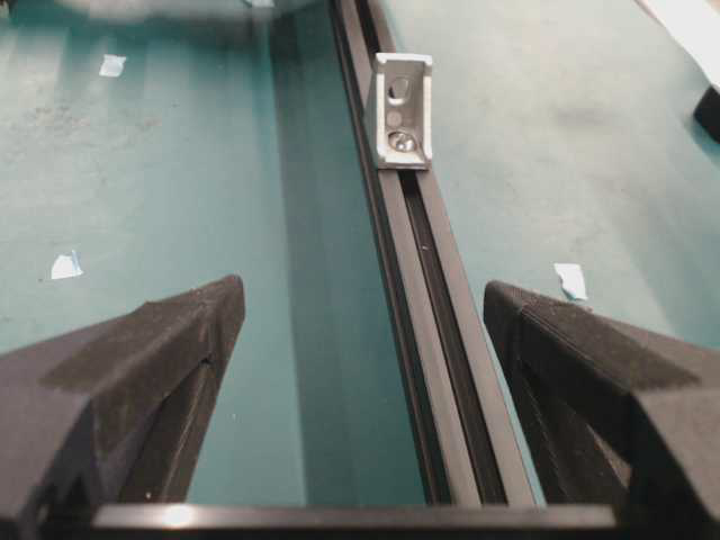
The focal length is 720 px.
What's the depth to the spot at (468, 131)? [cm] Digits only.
32.4
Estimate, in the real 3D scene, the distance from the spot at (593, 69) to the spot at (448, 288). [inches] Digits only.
9.2
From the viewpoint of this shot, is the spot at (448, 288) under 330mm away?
yes
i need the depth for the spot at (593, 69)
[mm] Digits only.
382
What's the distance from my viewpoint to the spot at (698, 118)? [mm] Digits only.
358
